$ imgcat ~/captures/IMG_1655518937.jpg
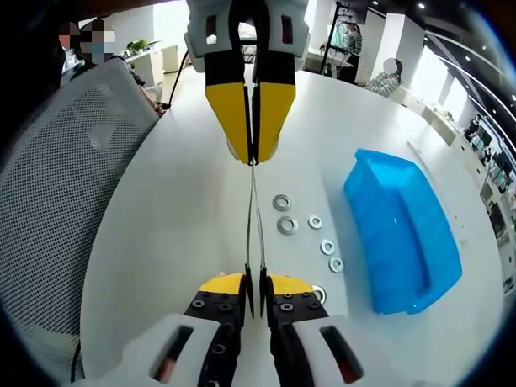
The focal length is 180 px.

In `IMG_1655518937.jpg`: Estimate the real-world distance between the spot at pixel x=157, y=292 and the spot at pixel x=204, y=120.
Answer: about 25.1 centimeters
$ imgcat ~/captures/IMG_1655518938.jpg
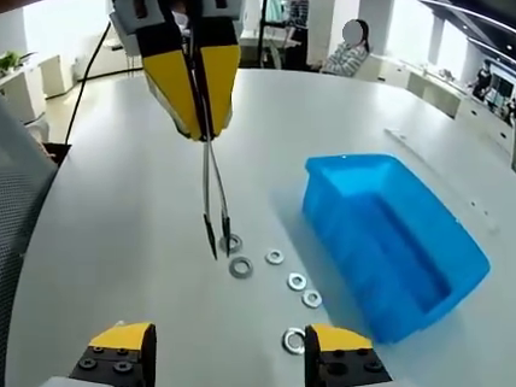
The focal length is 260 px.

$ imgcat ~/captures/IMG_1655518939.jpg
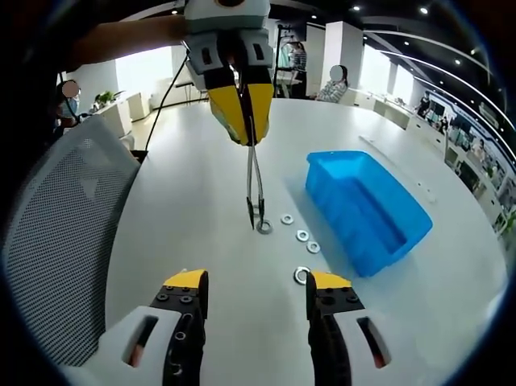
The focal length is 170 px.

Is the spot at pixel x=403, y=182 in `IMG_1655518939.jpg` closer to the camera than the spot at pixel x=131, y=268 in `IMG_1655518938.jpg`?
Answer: no
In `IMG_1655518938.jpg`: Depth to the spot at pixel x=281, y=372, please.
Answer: about 12.9 centimeters
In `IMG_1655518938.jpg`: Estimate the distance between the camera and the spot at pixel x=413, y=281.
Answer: about 18.9 centimeters
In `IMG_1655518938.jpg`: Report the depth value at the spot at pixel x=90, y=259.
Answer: about 17.2 centimeters
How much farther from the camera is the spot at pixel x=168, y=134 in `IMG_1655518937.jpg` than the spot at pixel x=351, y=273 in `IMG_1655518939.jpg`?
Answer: 9.0 centimeters
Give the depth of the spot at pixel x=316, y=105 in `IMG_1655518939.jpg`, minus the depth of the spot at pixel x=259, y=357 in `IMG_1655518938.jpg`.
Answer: 52.6 centimeters
